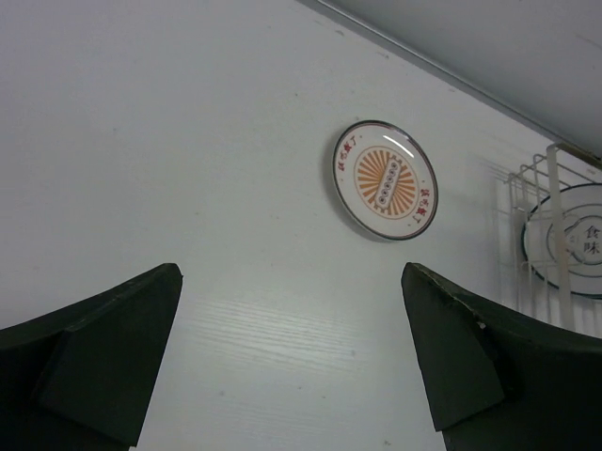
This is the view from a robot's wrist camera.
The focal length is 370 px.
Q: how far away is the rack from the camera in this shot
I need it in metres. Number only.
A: 0.520
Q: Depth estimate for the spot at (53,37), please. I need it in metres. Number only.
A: 0.378
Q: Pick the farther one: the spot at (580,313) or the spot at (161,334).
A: spot at (580,313)
